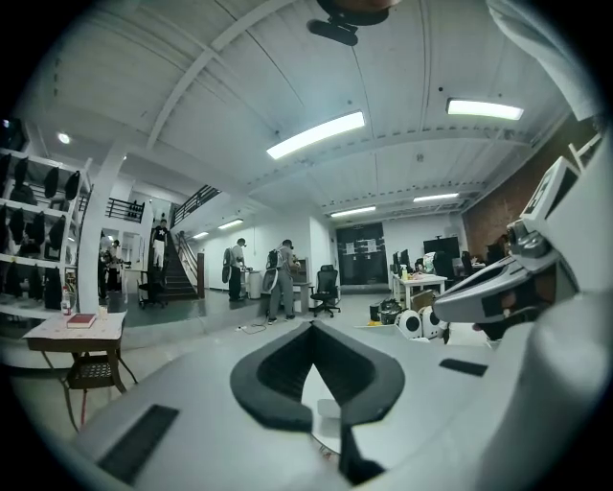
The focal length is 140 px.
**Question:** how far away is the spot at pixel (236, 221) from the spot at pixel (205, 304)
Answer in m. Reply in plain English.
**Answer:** It comes to 2.34 m.

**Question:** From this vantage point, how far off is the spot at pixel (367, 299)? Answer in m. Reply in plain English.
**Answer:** It's about 3.78 m away.

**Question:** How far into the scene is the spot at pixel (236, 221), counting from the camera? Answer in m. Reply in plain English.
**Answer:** The depth is 3.85 m.

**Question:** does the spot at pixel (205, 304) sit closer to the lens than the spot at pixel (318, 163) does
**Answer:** no

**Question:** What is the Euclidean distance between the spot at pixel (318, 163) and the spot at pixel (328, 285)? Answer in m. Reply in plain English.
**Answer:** Roughly 2.51 m in a straight line.

